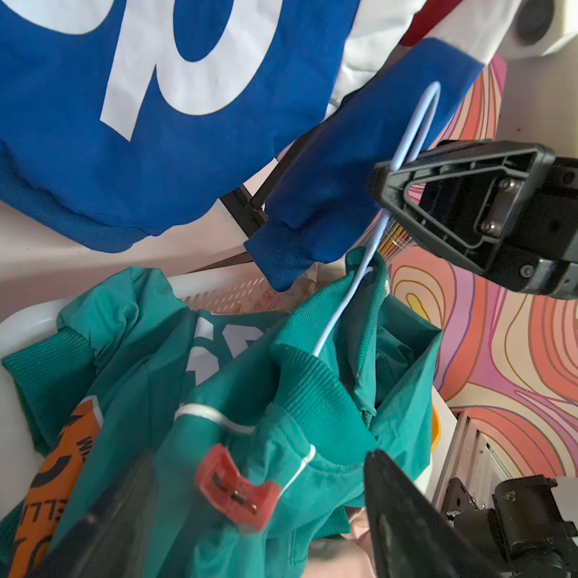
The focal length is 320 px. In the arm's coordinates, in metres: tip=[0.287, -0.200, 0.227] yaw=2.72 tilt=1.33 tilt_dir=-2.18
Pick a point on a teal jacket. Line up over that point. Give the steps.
Teal jacket: pixel (202, 402)
Spot straight below the gripper: (69, 562)
Gap right in the picture ≈ 0.000 m
Gap up in the picture ≈ 0.035 m
Picture right, in the arm's axes = (cos(yaw), sin(yaw)) = (cos(2.72), sin(2.72)) = (-0.912, 0.409)
Picture up, in the arm's axes = (-sin(yaw), cos(yaw)) = (-0.409, -0.912)
Move = gap right × picture right + gap up × picture up = 0.000 × (-0.912, 0.409) + 0.035 × (-0.409, -0.912) = (-0.014, -0.032) m
Goal = tip + move = (0.287, -0.200) + (-0.014, -0.032) = (0.273, -0.232) m
Length of the move = √((-0.014)² + (-0.032)²) = 0.035 m
Lined up before the move (within 0.02 m)? 0.035 ≥ 0.02, so no
